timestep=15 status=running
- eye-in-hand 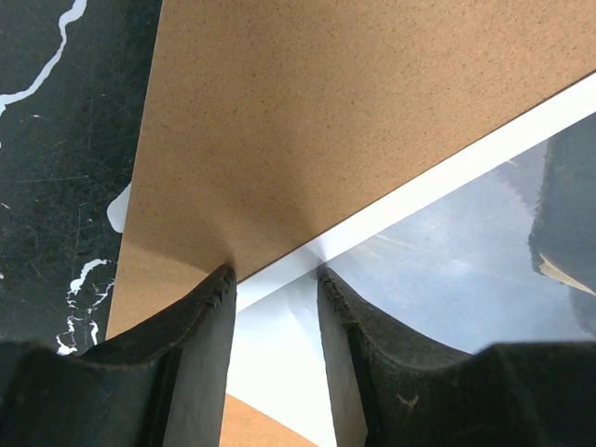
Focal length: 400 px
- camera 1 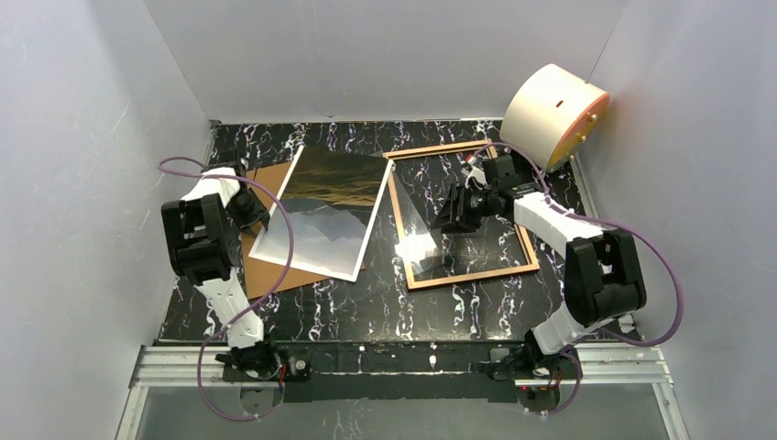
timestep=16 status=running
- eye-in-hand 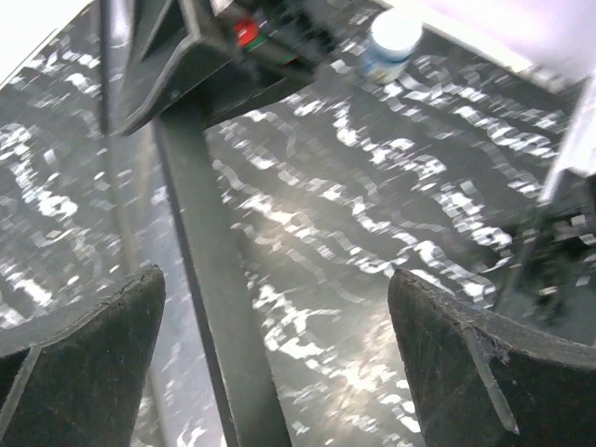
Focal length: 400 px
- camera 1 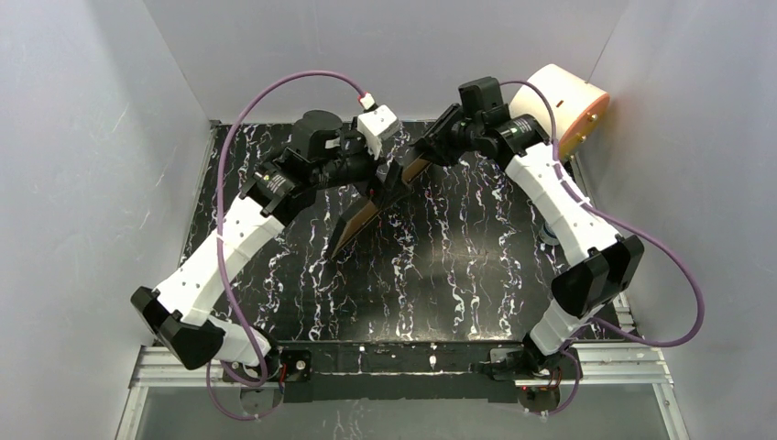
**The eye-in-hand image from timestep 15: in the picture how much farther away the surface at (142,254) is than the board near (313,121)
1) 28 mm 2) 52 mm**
1

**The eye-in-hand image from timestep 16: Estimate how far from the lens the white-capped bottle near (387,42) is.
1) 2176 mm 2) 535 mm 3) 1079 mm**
2

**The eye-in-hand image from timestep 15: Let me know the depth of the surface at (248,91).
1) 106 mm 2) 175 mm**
1

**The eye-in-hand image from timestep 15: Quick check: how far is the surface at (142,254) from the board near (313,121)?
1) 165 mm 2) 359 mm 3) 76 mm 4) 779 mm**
3

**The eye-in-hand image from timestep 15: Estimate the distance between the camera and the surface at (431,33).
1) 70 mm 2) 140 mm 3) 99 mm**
3

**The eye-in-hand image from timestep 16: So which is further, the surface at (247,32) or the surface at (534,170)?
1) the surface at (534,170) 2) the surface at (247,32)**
1

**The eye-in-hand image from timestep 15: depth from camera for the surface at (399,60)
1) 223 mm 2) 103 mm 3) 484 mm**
2

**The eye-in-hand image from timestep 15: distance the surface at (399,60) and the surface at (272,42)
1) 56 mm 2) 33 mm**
2

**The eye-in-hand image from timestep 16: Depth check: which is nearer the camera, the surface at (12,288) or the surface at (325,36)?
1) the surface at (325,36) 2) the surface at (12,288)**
1

